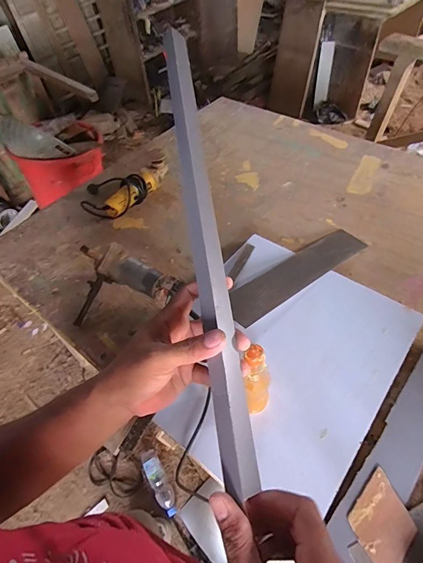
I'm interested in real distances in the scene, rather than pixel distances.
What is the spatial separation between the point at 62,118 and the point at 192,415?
1.962 m

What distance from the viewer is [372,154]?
3.923 ft

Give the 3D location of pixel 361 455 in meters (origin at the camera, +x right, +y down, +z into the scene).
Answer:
(0.264, 0.306, 0.600)

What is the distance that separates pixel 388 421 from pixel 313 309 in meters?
0.268

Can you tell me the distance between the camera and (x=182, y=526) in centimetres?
125.0

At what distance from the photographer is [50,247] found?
3.305 ft

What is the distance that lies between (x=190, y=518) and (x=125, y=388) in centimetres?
122.5

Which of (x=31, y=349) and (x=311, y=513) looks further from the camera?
(x=31, y=349)

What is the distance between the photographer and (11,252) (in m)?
1.030

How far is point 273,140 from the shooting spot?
51.41 inches

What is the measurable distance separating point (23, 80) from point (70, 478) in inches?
86.28

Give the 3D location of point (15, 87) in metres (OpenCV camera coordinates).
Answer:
(-1.203, -1.196, 2.100)

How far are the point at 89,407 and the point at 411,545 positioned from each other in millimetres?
560

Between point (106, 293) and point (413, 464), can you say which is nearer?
point (413, 464)

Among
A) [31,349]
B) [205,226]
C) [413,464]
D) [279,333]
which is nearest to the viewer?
[205,226]

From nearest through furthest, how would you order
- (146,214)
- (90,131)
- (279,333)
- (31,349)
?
(279,333), (146,214), (31,349), (90,131)

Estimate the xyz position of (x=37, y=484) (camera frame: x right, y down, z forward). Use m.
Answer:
(-0.185, 0.216, 0.363)

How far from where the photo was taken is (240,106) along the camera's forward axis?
5.086ft

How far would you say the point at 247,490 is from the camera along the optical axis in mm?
284

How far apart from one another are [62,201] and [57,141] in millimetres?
692

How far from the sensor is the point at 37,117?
2139 mm

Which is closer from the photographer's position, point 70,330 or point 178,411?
point 178,411

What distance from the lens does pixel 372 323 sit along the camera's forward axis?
76.4 cm
